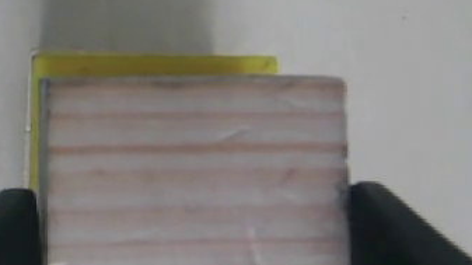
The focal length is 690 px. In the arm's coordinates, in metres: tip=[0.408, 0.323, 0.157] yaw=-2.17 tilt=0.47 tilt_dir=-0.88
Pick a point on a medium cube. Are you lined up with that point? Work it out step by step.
Medium cube: at (196, 220)
Going straight down, the gripper lands at: (191, 238)
Gap right in the image ~ -0.001 m
Gap up in the image ~ 0.005 m
Image right, in the arm's axes = (cos(yaw), sin(yaw)) = (cos(-2.17), sin(-2.17)) = (-0.564, -0.826)
Image up, in the arm's axes = (-sin(yaw), cos(yaw)) = (0.826, -0.564)
Move = gap right * image right + gap up * image up = -0.001 * (-0.564, -0.826) + 0.005 * (0.826, -0.564) = (0.005, -0.002) m
Target = tip + move = (0.408, 0.323) + (0.005, -0.002) = (0.413, 0.321) m
Distance to move = sqrt(0.005**2 + (-0.002)**2) = 0.005 m
Lined up (within 0.02 m)? 0.005 < 0.02, so yes
